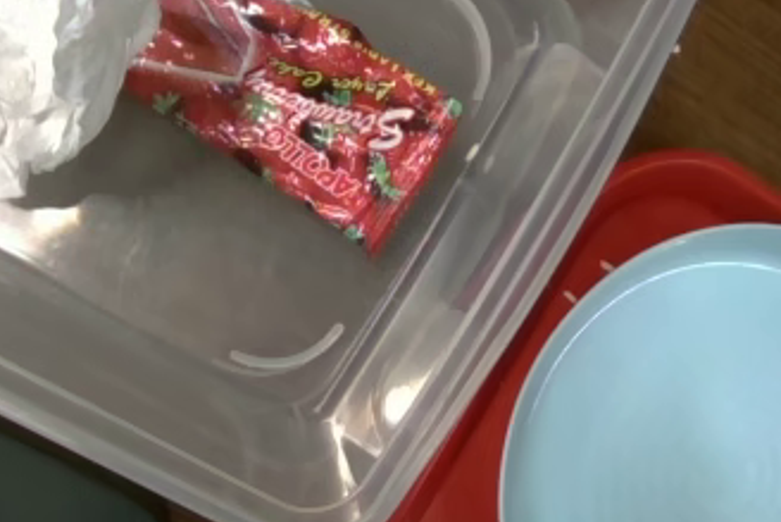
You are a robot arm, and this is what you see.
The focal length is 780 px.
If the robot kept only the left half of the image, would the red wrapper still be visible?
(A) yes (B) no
A
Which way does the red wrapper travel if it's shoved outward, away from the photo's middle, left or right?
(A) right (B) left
B
